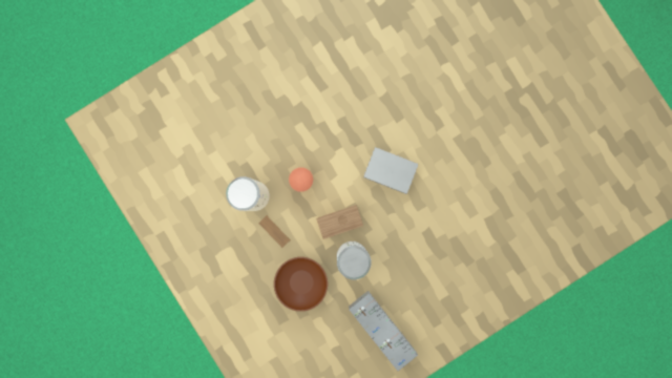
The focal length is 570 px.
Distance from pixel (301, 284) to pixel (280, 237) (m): 0.090 m
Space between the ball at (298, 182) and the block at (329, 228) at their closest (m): 0.051 m
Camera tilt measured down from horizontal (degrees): 88°
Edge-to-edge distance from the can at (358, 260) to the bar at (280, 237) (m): 0.086 m
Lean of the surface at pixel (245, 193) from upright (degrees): 90°
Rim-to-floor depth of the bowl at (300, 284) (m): 0.024 m
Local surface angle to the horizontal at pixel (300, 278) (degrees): 0°
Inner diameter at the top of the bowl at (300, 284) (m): 0.089 m
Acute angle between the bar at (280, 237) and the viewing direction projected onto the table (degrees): 42°
